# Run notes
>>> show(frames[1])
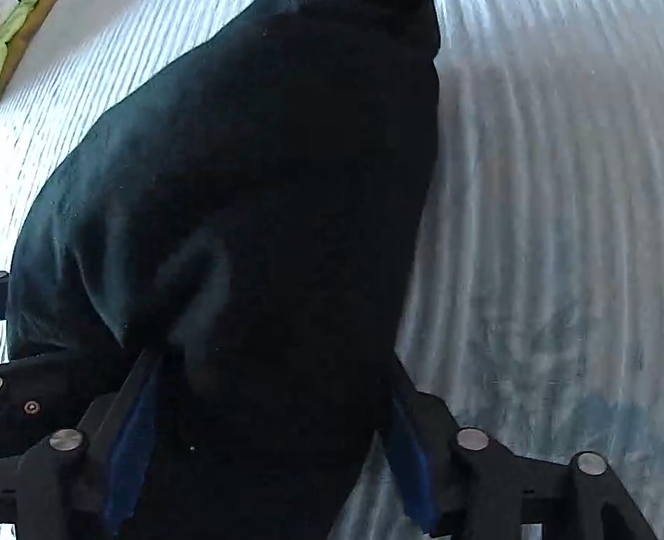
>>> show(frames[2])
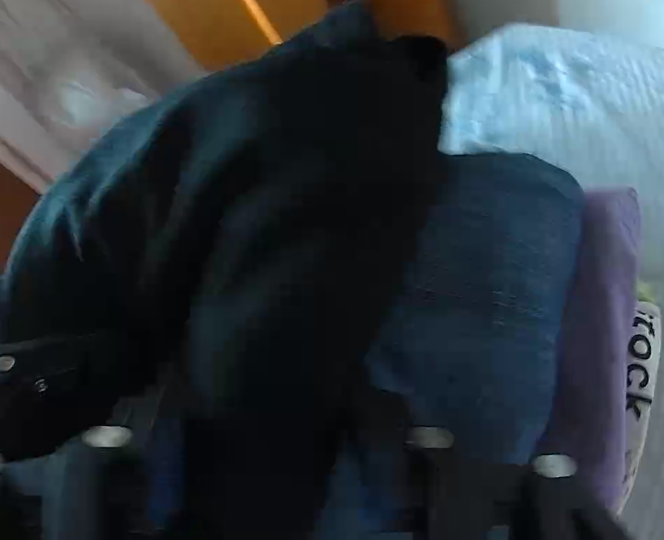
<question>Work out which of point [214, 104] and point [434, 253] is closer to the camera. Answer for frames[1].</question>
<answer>Point [214, 104].</answer>
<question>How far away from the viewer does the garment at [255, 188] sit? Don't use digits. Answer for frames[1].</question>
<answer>Ten centimetres.</answer>
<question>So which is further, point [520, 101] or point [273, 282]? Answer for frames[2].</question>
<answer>Point [520, 101].</answer>
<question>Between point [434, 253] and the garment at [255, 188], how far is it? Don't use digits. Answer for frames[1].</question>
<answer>Six centimetres.</answer>
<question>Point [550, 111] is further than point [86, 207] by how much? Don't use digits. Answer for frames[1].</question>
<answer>Two centimetres.</answer>
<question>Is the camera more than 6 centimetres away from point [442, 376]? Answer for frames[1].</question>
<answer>Yes.</answer>
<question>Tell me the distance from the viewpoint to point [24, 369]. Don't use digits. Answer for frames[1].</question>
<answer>Ten centimetres.</answer>
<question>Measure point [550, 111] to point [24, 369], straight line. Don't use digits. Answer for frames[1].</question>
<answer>Eighteen centimetres.</answer>
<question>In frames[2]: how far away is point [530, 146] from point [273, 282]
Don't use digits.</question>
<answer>Twenty-four centimetres.</answer>
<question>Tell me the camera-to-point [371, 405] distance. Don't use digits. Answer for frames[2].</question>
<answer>Nine centimetres.</answer>
